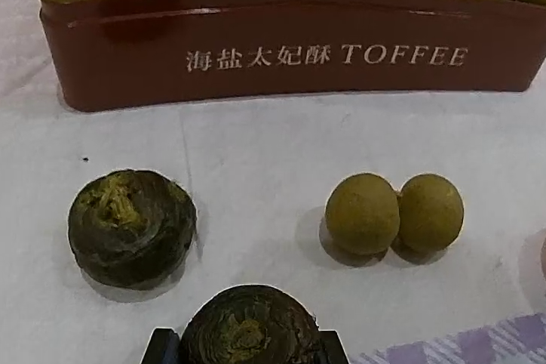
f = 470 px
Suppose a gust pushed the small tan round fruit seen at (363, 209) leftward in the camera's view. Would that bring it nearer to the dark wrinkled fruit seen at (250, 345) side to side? Yes
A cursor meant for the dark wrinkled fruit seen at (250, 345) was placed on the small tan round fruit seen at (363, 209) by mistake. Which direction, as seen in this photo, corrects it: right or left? Left
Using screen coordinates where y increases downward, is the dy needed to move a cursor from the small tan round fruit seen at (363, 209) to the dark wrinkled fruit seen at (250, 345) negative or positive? Positive
